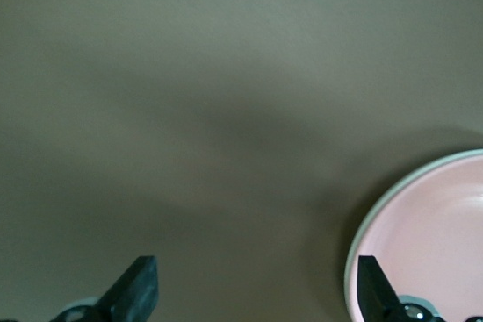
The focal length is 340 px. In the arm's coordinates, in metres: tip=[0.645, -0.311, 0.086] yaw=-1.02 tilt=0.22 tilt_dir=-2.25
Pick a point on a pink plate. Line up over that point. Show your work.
Pink plate: at (461, 236)
Where the gripper would land: (256, 180)
Error right in the image ≈ 0.162 m
Error up in the image ≈ -0.052 m
Image right, in the arm's axes = (cos(yaw), sin(yaw)) = (cos(-1.02), sin(-1.02)) = (0.523, -0.852)
Image up, in the arm's axes = (-sin(yaw), cos(yaw)) = (0.852, 0.523)
Move = error right * image right + error up * image up = 0.162 * (0.523, -0.852) + (-0.052) * (0.852, 0.523) = (0.040, -0.165) m
New position = tip + move = (0.645, -0.311) + (0.040, -0.165) = (0.685, -0.476) m
Length of the move = sqrt(0.040^2 + (-0.165)^2) = 0.170 m
Lined up before moving (within 0.02 m)? 0.170 >= 0.02, so no
